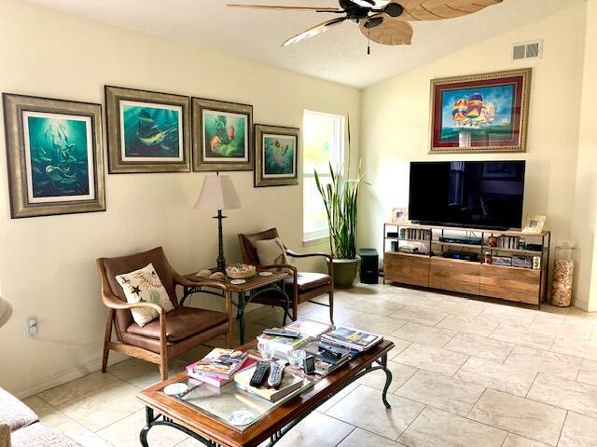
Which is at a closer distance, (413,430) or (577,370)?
(413,430)

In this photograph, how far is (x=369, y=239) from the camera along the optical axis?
644 cm

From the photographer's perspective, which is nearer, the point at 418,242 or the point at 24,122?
the point at 24,122

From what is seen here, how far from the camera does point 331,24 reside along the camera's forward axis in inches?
97.8

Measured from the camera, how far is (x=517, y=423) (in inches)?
105

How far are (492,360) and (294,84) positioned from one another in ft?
11.3

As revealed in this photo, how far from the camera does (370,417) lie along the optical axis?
8.97 feet

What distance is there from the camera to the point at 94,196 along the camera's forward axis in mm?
3271

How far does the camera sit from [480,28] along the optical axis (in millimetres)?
4789

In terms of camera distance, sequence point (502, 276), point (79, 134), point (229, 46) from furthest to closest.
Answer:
point (502, 276) > point (229, 46) > point (79, 134)

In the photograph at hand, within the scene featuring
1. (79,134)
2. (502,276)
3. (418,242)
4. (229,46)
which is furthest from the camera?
(418,242)

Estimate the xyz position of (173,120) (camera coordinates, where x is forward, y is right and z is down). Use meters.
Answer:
(3.77, -1.04, -0.86)

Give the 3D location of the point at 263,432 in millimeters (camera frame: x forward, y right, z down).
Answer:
(1812, -140, 836)

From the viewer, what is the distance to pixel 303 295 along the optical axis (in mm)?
4141

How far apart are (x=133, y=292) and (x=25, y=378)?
0.86 m

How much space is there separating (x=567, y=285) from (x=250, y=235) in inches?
133

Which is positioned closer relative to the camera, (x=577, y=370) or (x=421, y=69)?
(x=577, y=370)

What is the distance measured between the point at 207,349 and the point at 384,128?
387 centimetres

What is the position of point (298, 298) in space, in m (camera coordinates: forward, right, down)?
(4.10, 0.00, 0.68)

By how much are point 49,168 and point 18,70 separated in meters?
0.62

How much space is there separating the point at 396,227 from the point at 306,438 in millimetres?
3832

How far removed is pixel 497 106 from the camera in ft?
17.1

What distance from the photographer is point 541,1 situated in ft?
14.4
